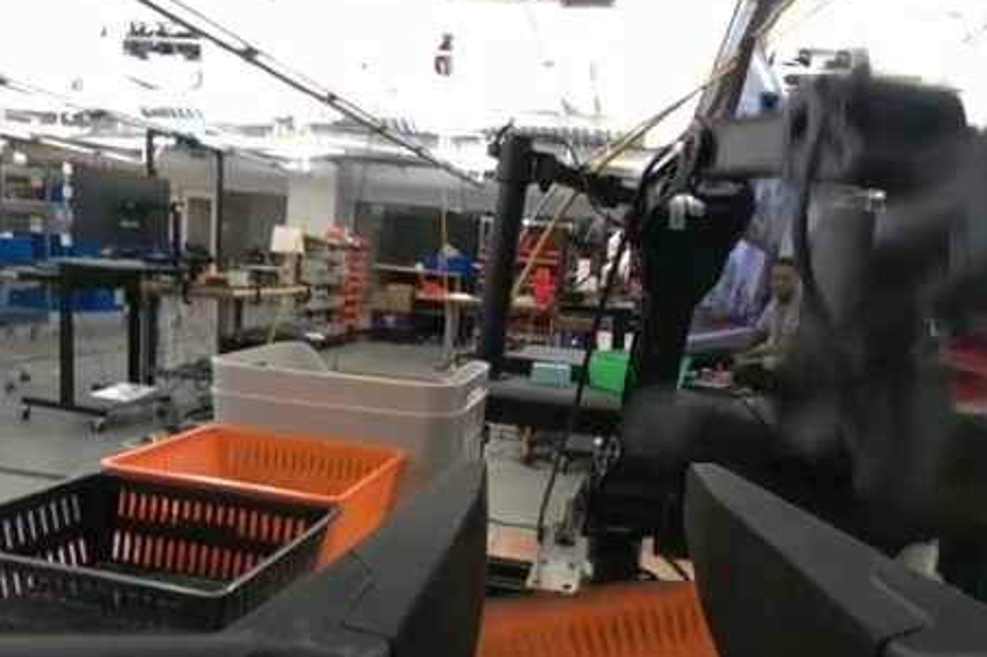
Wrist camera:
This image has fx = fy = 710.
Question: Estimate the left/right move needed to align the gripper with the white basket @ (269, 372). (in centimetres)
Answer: 19.4 cm left.

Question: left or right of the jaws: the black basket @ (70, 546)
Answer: Left.

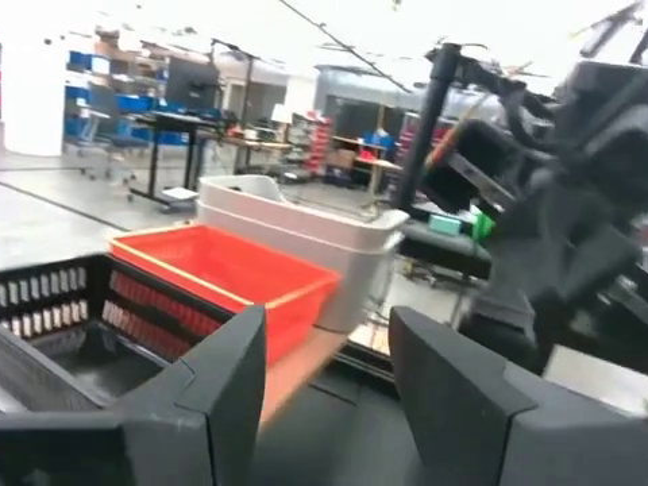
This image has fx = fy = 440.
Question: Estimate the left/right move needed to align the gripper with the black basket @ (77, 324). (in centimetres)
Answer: 16.7 cm left.

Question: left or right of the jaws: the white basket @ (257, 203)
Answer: Left.

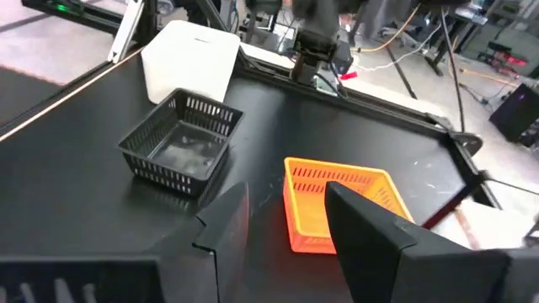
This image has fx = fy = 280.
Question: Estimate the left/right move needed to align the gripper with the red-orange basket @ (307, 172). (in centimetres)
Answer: 4.3 cm right.

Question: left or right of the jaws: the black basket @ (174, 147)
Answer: Left.

